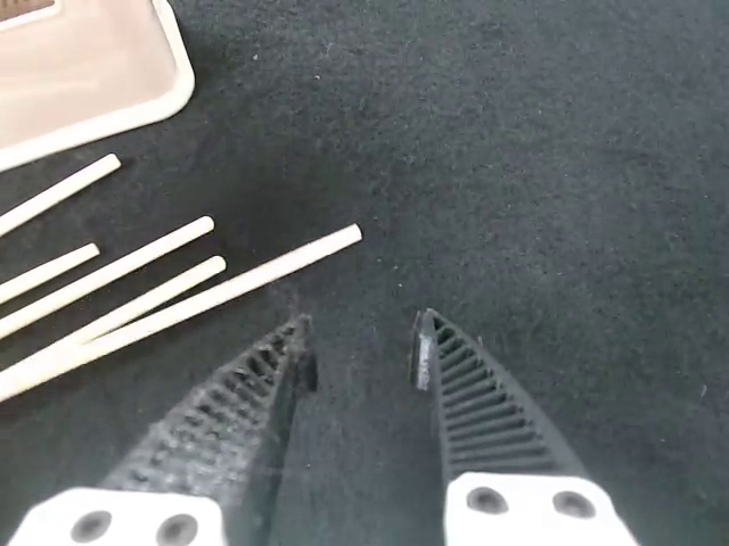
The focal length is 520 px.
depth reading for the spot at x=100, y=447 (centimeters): 16.8
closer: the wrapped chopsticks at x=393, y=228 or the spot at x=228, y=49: Not visible
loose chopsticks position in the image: x=166, y=292
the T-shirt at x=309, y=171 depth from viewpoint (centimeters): No T-shirt in this image
